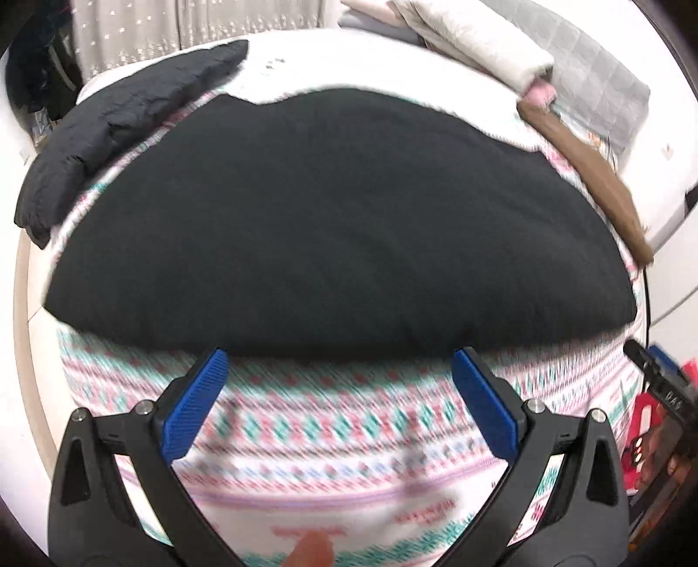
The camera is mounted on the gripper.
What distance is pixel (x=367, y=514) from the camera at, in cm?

11.5 centimeters

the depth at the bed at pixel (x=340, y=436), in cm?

14.2 centimeters

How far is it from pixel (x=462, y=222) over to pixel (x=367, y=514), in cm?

20.3 centimeters

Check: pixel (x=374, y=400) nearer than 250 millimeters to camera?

yes

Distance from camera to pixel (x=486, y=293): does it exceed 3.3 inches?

yes

